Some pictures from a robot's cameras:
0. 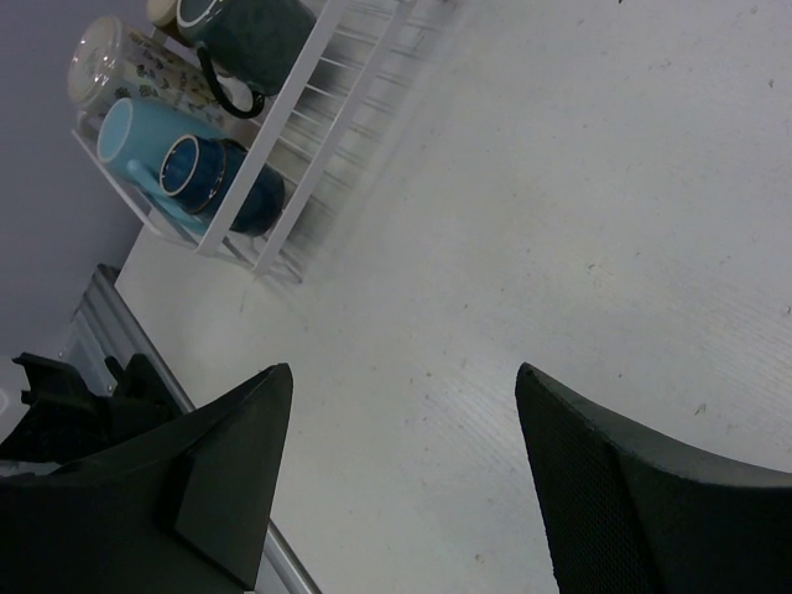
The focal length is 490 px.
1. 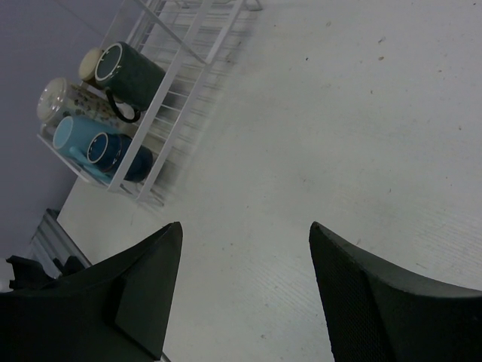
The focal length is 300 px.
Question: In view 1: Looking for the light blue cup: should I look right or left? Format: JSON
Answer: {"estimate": "left"}

